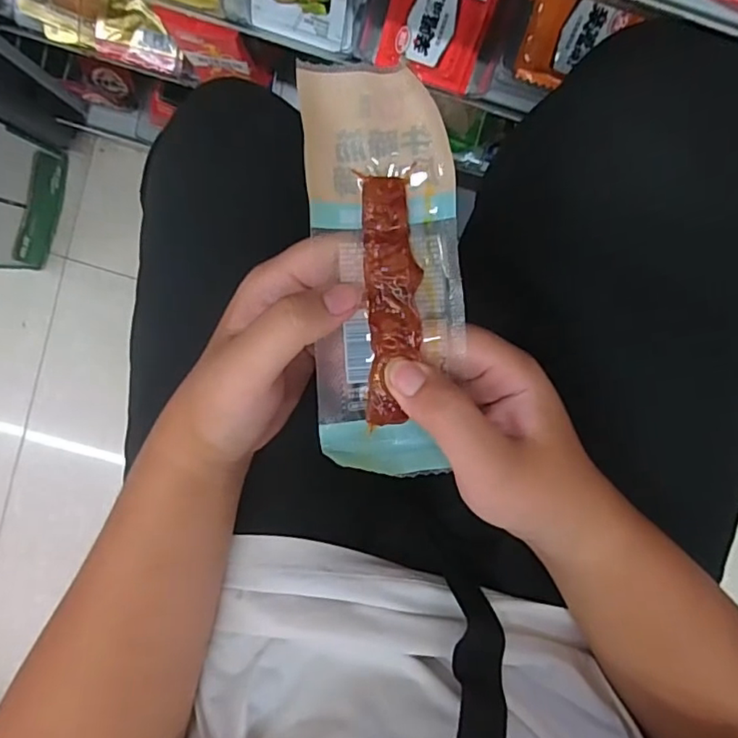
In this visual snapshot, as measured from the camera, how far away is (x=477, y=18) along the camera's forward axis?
40.1cm

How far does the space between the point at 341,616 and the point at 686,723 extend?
0.591ft

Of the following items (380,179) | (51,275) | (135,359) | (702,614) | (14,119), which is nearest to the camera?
(380,179)

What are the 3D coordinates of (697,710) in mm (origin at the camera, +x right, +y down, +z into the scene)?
(161, 167, 277)

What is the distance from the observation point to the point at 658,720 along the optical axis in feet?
0.94

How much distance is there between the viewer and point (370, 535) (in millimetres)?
348

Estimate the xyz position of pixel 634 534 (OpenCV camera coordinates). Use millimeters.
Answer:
(125, 78, 267)

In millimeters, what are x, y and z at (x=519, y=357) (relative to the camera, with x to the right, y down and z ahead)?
(67, -5, 252)

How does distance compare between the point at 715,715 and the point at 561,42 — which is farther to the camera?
the point at 561,42

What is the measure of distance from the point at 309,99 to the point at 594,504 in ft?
0.72

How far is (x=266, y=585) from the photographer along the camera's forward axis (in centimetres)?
32.0

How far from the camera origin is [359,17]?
0.41 m

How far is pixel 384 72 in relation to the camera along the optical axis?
0.24 meters

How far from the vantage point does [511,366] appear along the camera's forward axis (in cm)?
24.9

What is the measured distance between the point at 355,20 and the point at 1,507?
923 mm

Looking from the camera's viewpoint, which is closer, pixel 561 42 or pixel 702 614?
pixel 702 614

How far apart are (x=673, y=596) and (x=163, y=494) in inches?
9.77

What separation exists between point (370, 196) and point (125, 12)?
464 mm

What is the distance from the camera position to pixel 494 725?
269 mm

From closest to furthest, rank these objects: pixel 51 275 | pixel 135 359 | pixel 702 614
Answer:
pixel 702 614, pixel 135 359, pixel 51 275

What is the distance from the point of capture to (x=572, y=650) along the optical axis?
309mm

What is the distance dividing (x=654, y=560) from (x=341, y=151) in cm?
23.7

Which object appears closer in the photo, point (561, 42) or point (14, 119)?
point (561, 42)
